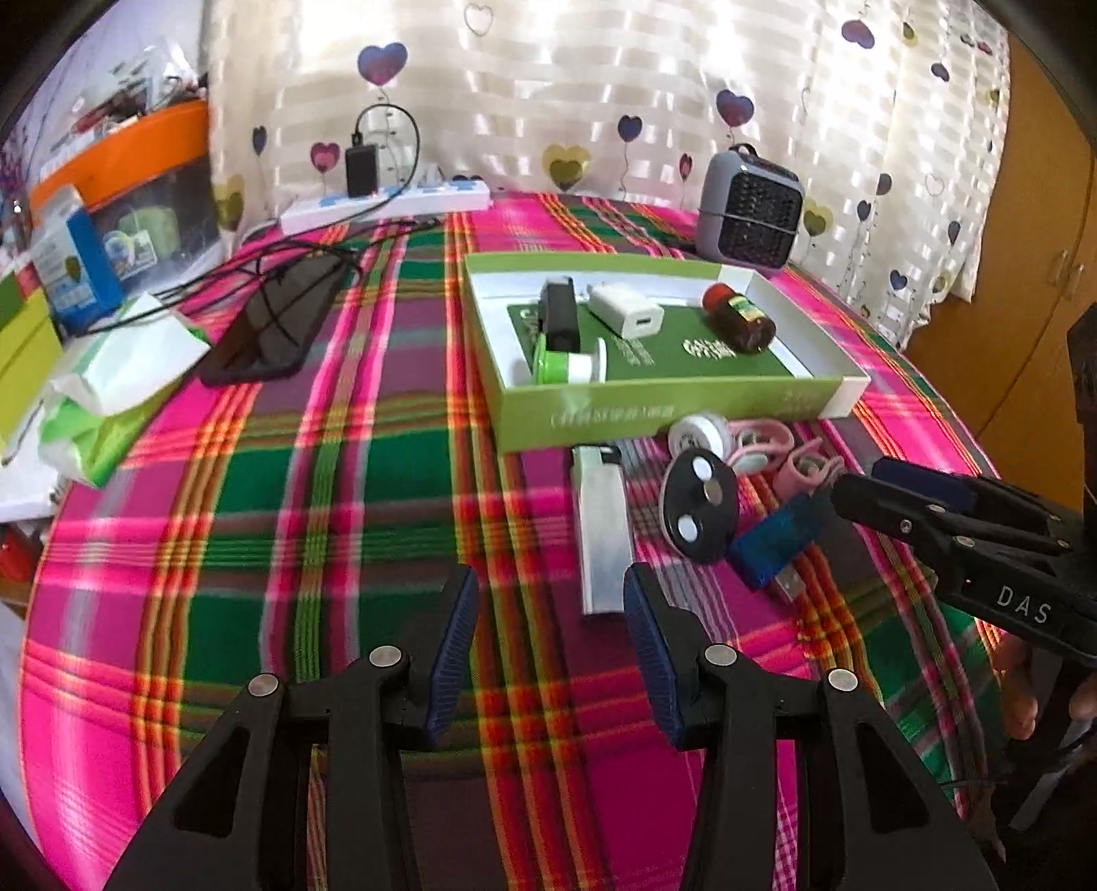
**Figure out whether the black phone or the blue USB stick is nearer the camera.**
The blue USB stick

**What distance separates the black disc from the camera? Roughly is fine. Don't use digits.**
Fifteen centimetres

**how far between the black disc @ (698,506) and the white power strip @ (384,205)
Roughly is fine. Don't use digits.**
Forty-six centimetres

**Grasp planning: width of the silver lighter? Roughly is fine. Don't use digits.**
Two centimetres

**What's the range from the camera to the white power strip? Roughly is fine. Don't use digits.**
Thirty-nine centimetres

